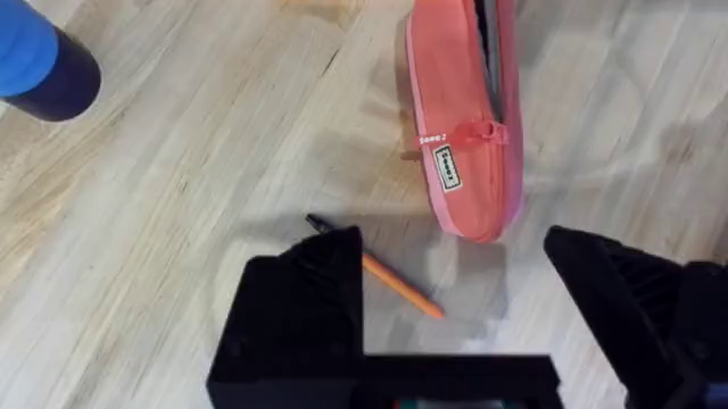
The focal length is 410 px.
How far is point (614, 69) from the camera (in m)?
0.400
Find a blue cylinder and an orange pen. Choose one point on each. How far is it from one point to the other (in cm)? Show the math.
Blue cylinder: at (49, 67), depth ~ 31.7 cm
Orange pen: at (375, 267), depth ~ 35.7 cm
Offset in the image plane ~ 29.8 cm
Depth offset = 35.7 - 31.7 = 4.0 cm
Distance = sqrt(offset in the image plane**2 + depth offset**2) = sqrt(29.8**2 + 4.0**2) = 30.1 cm
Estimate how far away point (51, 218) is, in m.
0.359
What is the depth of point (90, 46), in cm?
38.1
